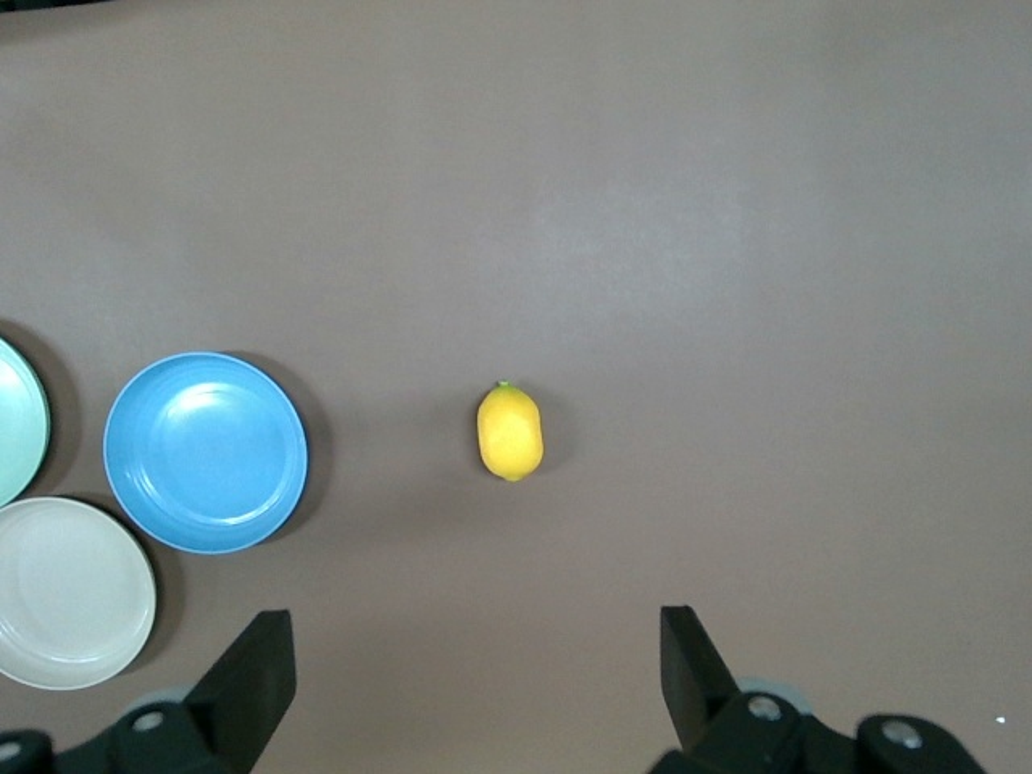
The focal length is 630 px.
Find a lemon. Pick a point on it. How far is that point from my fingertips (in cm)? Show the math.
Where the fingertips would meet: pixel (479, 616), depth: about 16.4 cm
Lemon: pixel (511, 432), depth: about 56.3 cm
Forward = object depth - fingertip depth = 56.3 - 16.4 = 39.9 cm
Right of the fingertips: about 0.3 cm
Down from the fingertips: about -2.1 cm
Straight-line distance = sqrt(forward^2 + right^2 + down^2) = sqrt(39.9^2 + 0.3^2 + (-2.1)^2) = 40.0 cm
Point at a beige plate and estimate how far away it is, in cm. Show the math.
Location: (66, 595)
Edge pixels: (79, 502), (79, 689)
Apparent span = 689 - 502 = 187 px
Physical span: about 19.3 cm
Distance = focal length * physical span / apparent span = 630 * 19.3 / 187 = 65.0 cm
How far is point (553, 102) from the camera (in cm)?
59.2
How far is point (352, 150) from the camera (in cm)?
60.2
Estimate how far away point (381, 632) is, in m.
0.652
